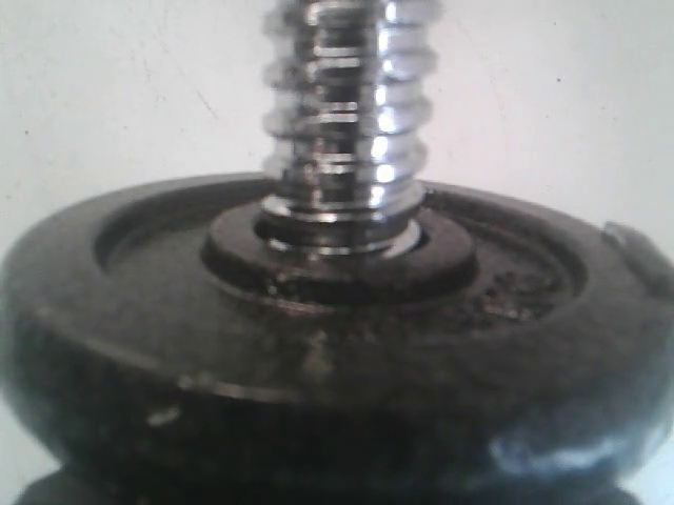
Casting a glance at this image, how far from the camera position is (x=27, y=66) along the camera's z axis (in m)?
0.14

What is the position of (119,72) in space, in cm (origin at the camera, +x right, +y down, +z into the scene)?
(-6.0, -4.4, 14.5)

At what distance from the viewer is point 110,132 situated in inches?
5.82

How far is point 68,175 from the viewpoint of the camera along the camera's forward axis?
0.15 meters

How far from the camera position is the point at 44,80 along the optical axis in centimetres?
14.3

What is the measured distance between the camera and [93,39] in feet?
0.47

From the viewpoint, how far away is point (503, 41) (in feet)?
0.51

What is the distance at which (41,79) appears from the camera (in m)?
0.14

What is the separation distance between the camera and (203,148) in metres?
0.15

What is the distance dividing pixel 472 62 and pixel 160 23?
3.56 inches

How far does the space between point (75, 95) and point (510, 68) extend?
126 millimetres

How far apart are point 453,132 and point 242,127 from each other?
6.5 centimetres

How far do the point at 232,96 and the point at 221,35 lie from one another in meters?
0.02

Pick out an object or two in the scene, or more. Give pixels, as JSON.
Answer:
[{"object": "dumbbell bar", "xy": [345, 116]}, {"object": "black disc", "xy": [317, 347]}]

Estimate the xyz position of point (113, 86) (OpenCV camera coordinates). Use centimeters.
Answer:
(-6.2, -4.0, 14.6)
